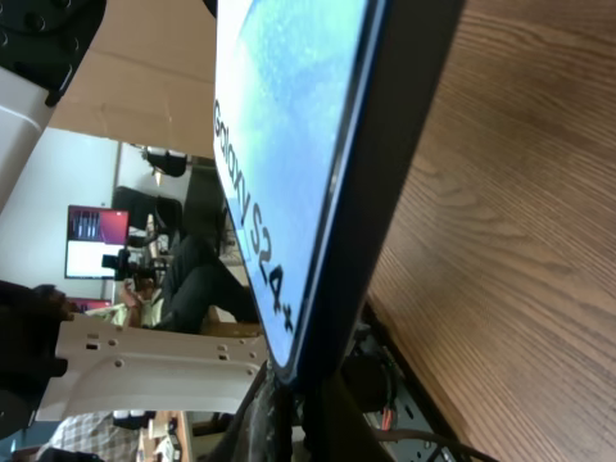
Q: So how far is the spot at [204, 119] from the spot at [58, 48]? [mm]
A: 712
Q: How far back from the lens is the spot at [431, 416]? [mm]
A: 430
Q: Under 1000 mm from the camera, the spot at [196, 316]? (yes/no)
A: No.
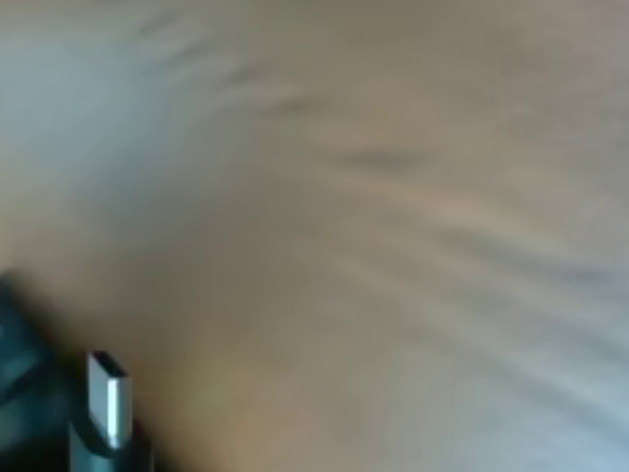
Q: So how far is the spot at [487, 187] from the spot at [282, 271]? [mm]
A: 100
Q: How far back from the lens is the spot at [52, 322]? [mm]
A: 498
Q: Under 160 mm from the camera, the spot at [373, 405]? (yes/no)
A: No.
